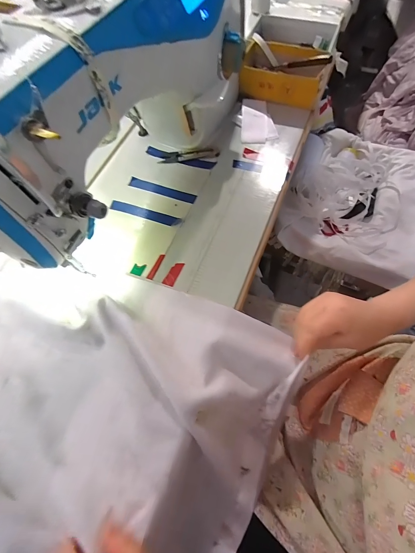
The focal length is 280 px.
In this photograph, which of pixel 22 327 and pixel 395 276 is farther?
pixel 395 276

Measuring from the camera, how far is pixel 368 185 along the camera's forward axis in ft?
2.20

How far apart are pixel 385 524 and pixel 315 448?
0.612 feet

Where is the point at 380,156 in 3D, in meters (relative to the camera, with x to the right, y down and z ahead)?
(0.465, -0.317, 0.695)

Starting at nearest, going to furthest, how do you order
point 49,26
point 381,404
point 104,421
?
point 49,26 → point 381,404 → point 104,421

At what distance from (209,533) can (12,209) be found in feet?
1.49

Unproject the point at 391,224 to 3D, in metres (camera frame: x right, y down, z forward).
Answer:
(0.437, -0.120, 0.609)

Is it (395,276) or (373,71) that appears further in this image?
(373,71)

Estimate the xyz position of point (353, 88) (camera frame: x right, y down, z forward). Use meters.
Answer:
(0.874, -1.106, 1.576)

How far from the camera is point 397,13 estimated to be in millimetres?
1238

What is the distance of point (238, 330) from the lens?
0.34m

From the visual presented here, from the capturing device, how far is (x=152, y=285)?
0.38 m

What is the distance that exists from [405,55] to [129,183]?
4.711 ft

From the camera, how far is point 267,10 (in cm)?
67.6

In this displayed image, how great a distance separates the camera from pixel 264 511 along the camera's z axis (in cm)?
36.4

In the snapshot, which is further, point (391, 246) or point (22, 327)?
point (391, 246)

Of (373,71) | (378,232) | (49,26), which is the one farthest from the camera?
(373,71)

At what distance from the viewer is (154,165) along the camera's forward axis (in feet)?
1.60

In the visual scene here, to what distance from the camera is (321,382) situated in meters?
0.42

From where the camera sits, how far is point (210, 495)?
1.186 feet

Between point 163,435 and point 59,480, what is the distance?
108 millimetres

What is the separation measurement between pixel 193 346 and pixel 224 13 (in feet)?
2.04

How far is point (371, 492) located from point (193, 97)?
0.50 meters
